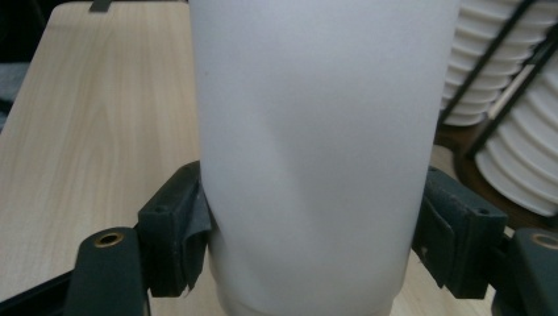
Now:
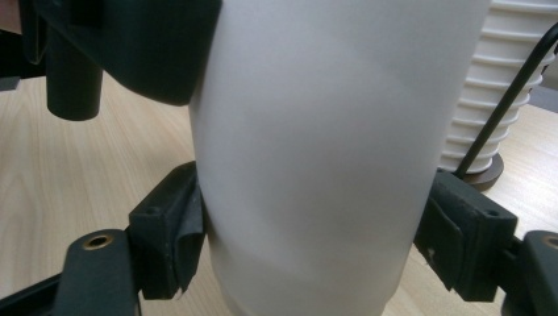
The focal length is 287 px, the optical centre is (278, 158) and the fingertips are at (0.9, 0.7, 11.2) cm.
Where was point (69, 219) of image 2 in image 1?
[140, 163]
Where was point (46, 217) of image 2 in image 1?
[122, 157]
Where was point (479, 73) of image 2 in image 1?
out of view
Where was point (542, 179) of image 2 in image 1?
out of view
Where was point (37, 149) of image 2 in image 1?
[120, 81]
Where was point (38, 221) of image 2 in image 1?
[115, 160]
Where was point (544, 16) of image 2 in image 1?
out of view
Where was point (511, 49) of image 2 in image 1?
out of view
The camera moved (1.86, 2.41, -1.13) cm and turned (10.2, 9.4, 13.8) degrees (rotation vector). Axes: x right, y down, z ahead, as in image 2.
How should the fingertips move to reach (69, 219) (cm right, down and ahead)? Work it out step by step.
Match in image 1: (140, 163)
Lens distortion: small
With the camera's turn undone = (140, 163) rotated by (-10.2, -9.4, -13.8) degrees = (84, 261)
Parallax in y = 261 - 219 = 42 px
Pixels from centre = 261 - 158 = 103 px
Depth = (focal length * move down - pixels from centre * move ahead) / parallax = (287 * 2.41 - 103 * (-1.13)) / 42 = (691.67 - (-116.39)) / 42 = 808.06 / 42 = 19.2 cm
Right of the camera: about -14.2 cm
Down from the camera: about 4.1 cm
From the fingertips = (right, down, depth) - fingertips = (-14.2, 4.1, 19.2) - (0.9, 0.7, 11.2) = (-15.1, 3.4, 8.0) cm
Would closing now pinch that exact spot? no
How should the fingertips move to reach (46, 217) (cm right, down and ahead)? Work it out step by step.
Match in image 1: (122, 157)
Lens distortion: small
With the camera's turn undone = (122, 157) rotated by (-10.2, -9.4, -13.8) degrees = (61, 260)
Parallax in y = 260 - 217 = 43 px
Pixels from centre = 260 - 158 = 102 px
Depth = (focal length * move down - pixels from centre * move ahead) / parallax = (287 * 2.41 - 102 * (-1.13)) / 43 = (691.67 - (-115.26)) / 43 = 806.93 / 43 = 18.8 cm
Right of the camera: about -15.3 cm
Down from the camera: about 4.0 cm
From the fingertips = (right, down, depth) - fingertips = (-15.3, 4.0, 18.8) - (0.9, 0.7, 11.2) = (-16.2, 3.3, 7.6) cm
Would closing now pinch that exact spot? no
